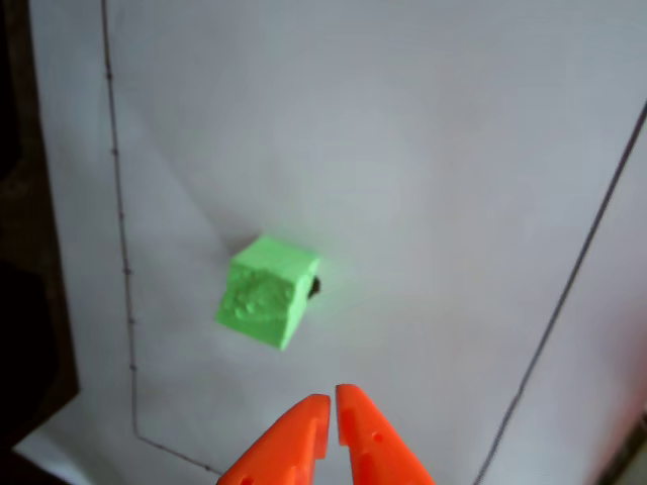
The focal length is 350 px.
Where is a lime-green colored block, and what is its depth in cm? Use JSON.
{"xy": [270, 277], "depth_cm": 14.1}
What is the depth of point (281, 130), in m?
0.156
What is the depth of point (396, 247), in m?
0.157
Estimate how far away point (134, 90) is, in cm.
16.7
